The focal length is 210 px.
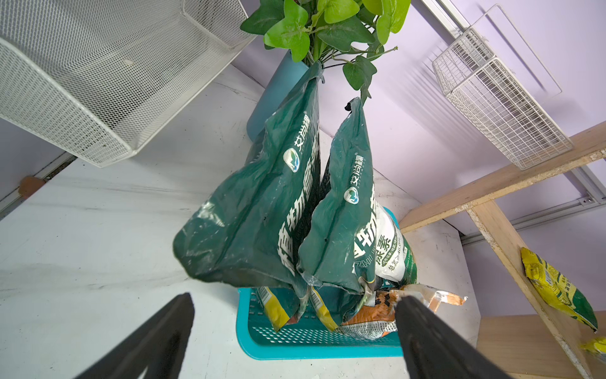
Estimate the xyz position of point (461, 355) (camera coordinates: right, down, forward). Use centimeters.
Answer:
(4.9, 4.7, 6.4)

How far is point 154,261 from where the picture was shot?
0.308m

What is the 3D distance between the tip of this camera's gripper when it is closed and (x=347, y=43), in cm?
27.3

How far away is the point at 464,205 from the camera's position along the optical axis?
48.7 cm

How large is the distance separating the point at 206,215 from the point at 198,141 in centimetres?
38.2

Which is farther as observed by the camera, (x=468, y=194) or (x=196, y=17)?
(x=468, y=194)

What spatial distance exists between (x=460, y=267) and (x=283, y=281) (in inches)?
35.01

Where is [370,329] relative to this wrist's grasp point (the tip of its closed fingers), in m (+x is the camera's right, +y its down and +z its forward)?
(0.108, 0.152, 0.226)

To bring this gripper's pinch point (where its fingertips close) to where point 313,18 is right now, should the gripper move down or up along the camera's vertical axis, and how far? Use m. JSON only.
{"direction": "up", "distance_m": 0.236}

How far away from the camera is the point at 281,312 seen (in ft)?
0.898

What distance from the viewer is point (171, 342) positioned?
80mm

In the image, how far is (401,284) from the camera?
0.368 meters

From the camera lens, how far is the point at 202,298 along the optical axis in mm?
318

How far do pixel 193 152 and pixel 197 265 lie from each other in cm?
37.2

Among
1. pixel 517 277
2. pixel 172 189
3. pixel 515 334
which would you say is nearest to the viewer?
pixel 172 189

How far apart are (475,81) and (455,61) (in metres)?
0.073

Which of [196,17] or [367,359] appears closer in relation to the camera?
[367,359]

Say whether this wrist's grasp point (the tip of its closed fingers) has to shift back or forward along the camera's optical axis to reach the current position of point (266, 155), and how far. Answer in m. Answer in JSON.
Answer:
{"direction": "forward", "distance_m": 0.041}

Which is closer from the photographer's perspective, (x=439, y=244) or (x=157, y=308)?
(x=157, y=308)

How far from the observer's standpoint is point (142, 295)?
0.934 ft

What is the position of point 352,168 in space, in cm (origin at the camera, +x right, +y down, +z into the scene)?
(5.9, -1.9, 23.5)

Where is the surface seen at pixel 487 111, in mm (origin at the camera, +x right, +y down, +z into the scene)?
(485, -182, 542)

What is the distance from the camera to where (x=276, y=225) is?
145 millimetres

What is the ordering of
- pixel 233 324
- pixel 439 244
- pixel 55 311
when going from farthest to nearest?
pixel 439 244 → pixel 233 324 → pixel 55 311

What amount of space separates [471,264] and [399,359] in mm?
607

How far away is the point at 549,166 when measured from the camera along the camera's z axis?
1.301 ft

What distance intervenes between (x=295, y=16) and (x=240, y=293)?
0.300 meters
